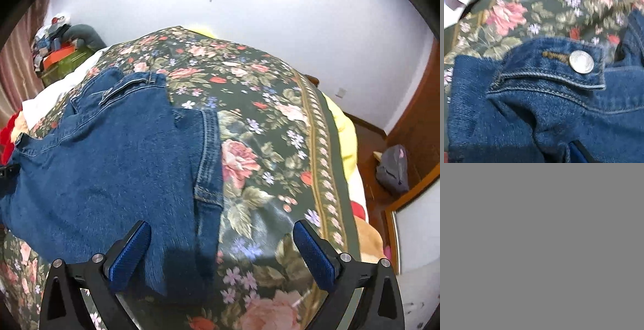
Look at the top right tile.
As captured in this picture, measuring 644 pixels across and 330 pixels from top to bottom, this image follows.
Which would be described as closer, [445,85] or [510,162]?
[510,162]

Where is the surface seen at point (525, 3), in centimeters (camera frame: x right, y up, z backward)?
(-1.9, 9.8, -21.1)

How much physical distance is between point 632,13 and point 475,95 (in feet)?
0.694

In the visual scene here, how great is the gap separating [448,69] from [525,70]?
0.260ft

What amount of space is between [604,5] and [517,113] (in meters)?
0.216

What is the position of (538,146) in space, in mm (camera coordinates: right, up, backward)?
(-2, -40, -106)

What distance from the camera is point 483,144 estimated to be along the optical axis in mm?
100

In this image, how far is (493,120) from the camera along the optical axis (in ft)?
0.364

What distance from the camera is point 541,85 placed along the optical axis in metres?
0.106

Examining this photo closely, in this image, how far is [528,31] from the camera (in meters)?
0.184

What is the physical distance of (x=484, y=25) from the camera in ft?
0.576

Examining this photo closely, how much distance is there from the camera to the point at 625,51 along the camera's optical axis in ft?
0.624

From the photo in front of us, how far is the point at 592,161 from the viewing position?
0.088 m

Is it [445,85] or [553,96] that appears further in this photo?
[445,85]

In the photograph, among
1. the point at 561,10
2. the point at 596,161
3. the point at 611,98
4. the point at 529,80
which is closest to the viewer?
the point at 596,161

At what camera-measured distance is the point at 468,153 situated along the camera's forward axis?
0.315ft

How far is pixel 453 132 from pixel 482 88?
0.039 meters

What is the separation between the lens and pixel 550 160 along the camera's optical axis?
0.107 m

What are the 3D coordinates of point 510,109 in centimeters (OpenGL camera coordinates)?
(-2.2, -1.8, -11.4)

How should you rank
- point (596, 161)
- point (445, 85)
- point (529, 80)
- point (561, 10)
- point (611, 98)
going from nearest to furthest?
point (596, 161)
point (529, 80)
point (445, 85)
point (611, 98)
point (561, 10)

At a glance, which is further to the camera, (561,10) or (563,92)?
(561,10)

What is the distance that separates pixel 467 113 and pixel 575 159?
7.4cm

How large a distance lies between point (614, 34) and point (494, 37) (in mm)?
162
